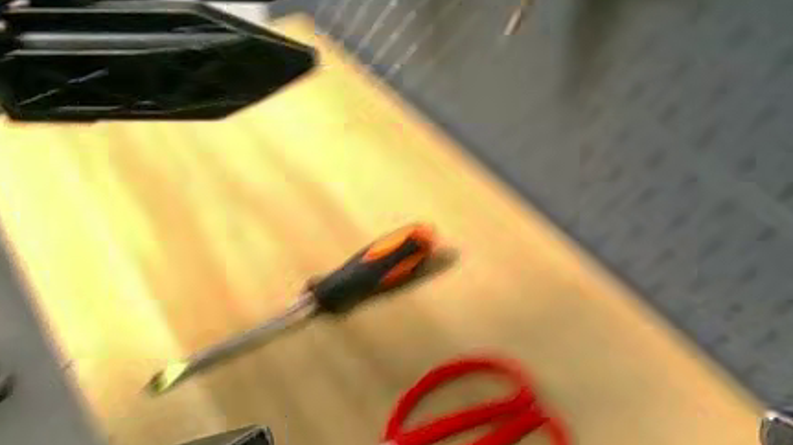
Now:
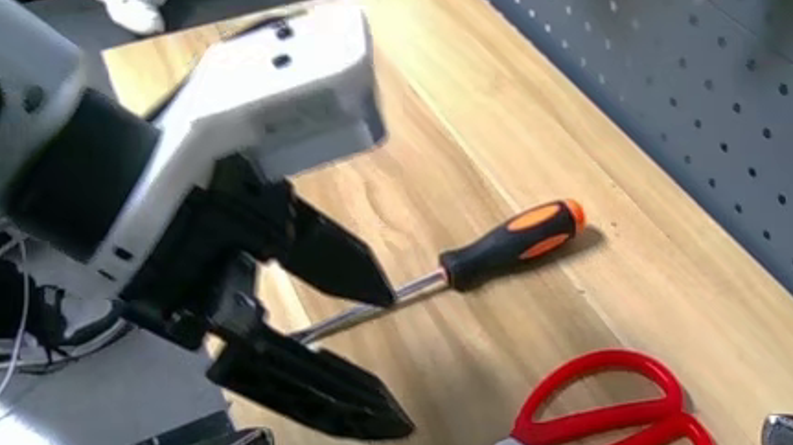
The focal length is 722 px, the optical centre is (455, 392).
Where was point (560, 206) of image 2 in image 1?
[413, 231]
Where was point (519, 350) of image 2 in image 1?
[384, 365]
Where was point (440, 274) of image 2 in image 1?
[307, 300]
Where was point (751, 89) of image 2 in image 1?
[567, 112]
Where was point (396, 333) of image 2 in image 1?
[268, 360]
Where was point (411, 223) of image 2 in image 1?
[275, 253]
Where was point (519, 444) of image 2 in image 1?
out of view
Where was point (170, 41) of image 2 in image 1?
hidden
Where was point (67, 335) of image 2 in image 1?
out of view
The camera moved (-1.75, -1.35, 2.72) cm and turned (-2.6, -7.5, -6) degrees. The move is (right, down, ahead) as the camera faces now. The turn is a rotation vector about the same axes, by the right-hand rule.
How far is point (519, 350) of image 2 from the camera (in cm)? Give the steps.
In image 1: (384, 365)
Lens distortion: small
With the camera's turn undone = (384, 365) rotated by (2.6, 7.5, 6) degrees = (483, 330)
Disparity in x = 483 - 519 = -36 px
Pixels from centre = 483 - 455 = 28 px
Depth = (focal length * move right - pixels from centre * move ahead) / disparity = (722 * (-1.75) - 28 * 2.72) / (-36) = (-1263.5 - 76.16) / (-36) = -1339.66 / (-36) = 37.2 cm
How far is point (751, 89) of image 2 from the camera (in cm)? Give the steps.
In image 1: (567, 112)
Lens distortion: small
With the camera's turn undone = (567, 112) rotated by (2.6, 7.5, 6) degrees = (702, 83)
Disparity in x = 702 - 751 = -49 px
Pixels from centre = 702 - 455 = 247 px
Depth = (focal length * move right - pixels from centre * move ahead) / disparity = (722 * (-1.75) - 247 * 2.72) / (-49) = (-1263.5 - 671.84) / (-49) = -1935.34 / (-49) = 39.5 cm
